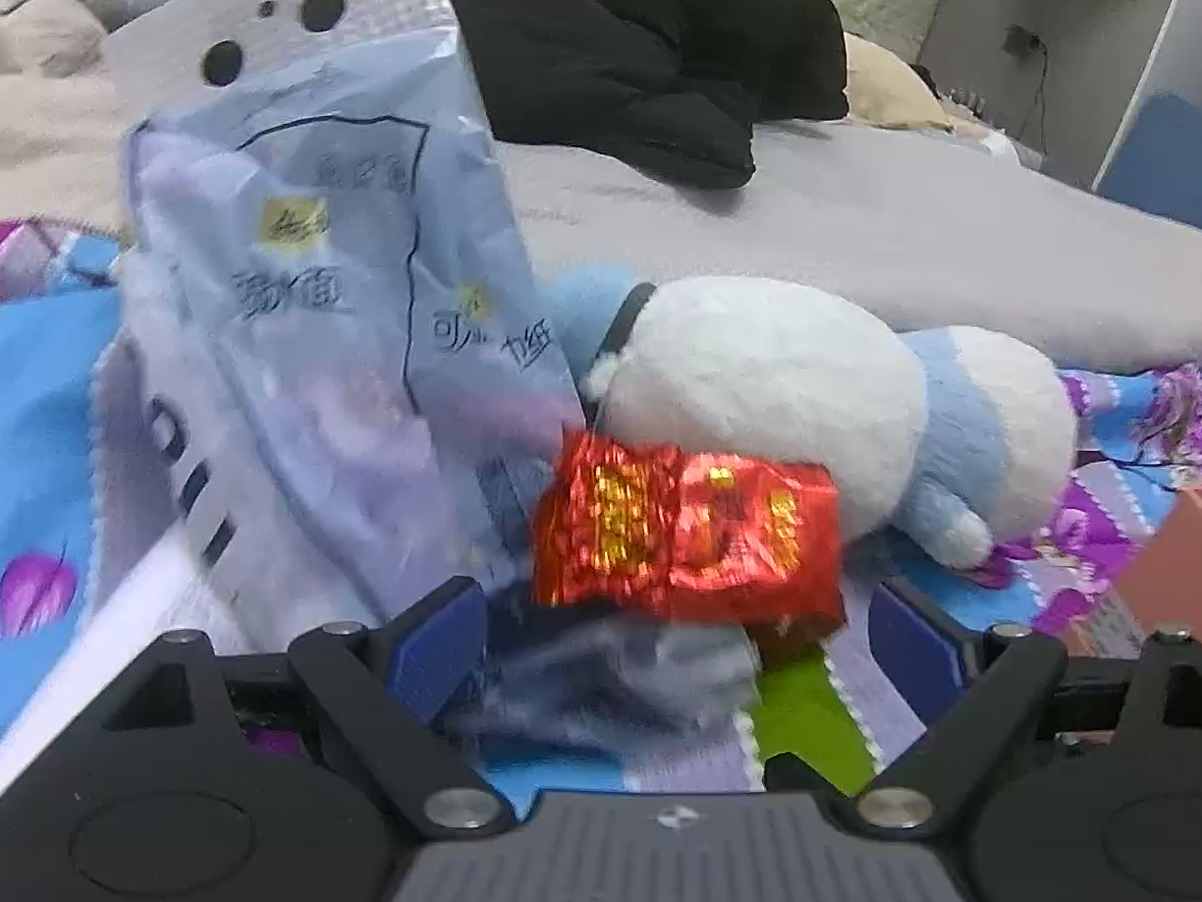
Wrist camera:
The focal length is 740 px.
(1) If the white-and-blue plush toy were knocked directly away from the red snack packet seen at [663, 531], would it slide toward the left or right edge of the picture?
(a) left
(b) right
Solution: (b)
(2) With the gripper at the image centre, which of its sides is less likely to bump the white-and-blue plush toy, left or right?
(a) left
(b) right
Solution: (a)
